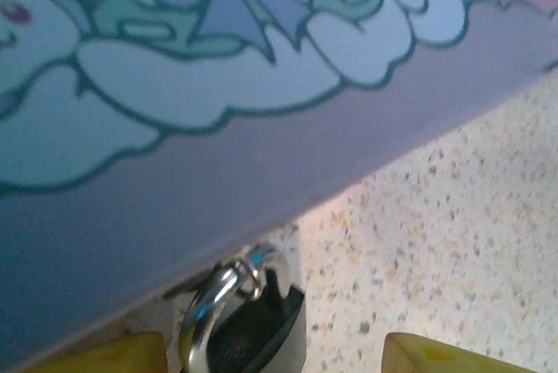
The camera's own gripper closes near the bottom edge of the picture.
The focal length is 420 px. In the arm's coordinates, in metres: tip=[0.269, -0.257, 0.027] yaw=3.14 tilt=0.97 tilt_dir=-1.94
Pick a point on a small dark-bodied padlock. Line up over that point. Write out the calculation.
Small dark-bodied padlock: at (241, 364)
Going straight down, the gripper lands at: (272, 356)
Gap right in the picture ≈ -0.012 m
Gap up in the picture ≈ -0.003 m
Picture right, in the arm's axes = (cos(yaw), sin(yaw)) = (cos(3.14), sin(3.14)) = (-1.000, 0.002)
Picture up, in the arm's axes = (-sin(yaw), cos(yaw)) = (-0.002, -1.000)
Move = gap right × picture right + gap up × picture up = -0.012 × (-1.000, 0.002) + (-0.003) × (-0.002, -1.000) = (0.012, 0.003) m
New position = tip + move = (0.269, -0.257) + (0.012, 0.003) = (0.281, -0.254) m
Length of the move = √(0.012² + 0.003²) = 0.012 m
Lined up before the move (within 0.02 m)? 0.012 < 0.02, so yes
